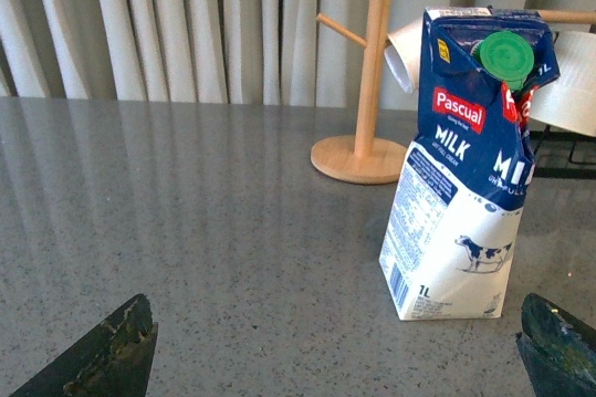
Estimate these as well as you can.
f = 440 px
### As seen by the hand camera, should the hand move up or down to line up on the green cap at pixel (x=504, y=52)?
up

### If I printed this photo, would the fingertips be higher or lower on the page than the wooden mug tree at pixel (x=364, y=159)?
lower

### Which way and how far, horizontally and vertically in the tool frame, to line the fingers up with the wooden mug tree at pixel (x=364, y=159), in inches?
right by 3.1 inches, down by 5.6 inches

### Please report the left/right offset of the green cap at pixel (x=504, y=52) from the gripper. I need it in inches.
right by 4.2 inches

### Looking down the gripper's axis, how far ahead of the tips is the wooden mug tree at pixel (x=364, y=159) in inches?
15.9 inches

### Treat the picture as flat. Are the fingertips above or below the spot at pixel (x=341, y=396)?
above

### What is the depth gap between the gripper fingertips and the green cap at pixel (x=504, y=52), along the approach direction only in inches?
6.5 inches

